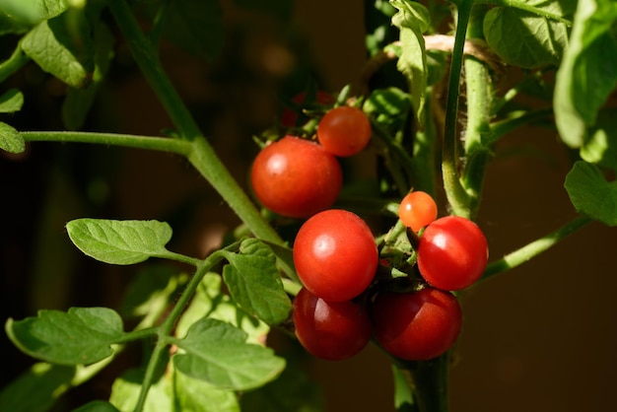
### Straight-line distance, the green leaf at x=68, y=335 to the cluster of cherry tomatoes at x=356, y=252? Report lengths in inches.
3.5

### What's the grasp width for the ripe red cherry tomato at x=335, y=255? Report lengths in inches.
1.0

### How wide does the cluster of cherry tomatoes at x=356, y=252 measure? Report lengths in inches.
2.2

